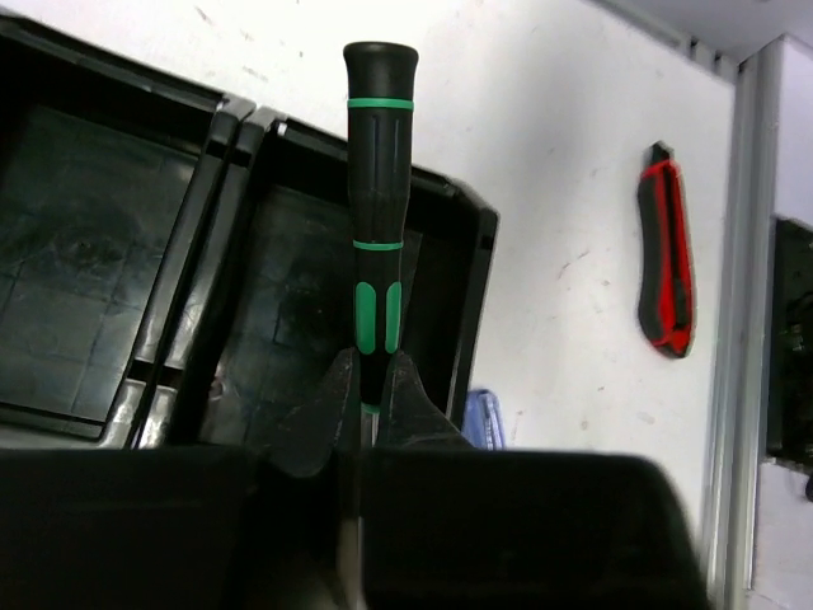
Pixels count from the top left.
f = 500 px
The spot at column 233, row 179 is 8 centimeters above the table.
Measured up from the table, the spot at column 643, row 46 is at 0 centimeters.
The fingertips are 13 centimeters off the table.
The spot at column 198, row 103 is 4 centimeters above the table.
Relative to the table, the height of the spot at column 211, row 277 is 8 centimeters.
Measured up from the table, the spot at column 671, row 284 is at 2 centimeters.
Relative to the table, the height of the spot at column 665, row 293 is 2 centimeters.
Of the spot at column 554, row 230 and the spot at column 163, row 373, the spot at column 163, row 373 is higher.
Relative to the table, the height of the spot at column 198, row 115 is 4 centimeters.
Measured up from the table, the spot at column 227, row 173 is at 8 centimeters.
